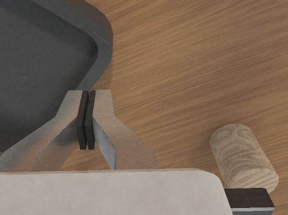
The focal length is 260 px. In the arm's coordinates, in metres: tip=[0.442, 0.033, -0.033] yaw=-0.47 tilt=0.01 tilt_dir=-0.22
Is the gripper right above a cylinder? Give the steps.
Cylinder: pixel (242, 158)
Where the gripper would land: (96, 67)
Offset right in the picture ~ 0.086 m
Offset up in the picture ~ -0.063 m
Picture right, in the arm's axes = (cos(yaw), sin(yaw)) = (cos(-0.47), sin(-0.47)) = (0.892, -0.453)
Picture up, in the arm's axes = (-sin(yaw), cos(yaw)) = (0.453, 0.892)
Move = offset right * picture right + offset up * picture up = 0.086 * (0.892, -0.453) + (-0.063) * (0.453, 0.892) = (0.048, -0.095) m
Goal = tip + move = (0.442, 0.033) + (0.048, -0.095) = (0.490, -0.062) m
Length of the move = sqrt(0.048**2 + (-0.095)**2) = 0.106 m
Lined up (within 0.02 m)? 0.106 >= 0.02, so no
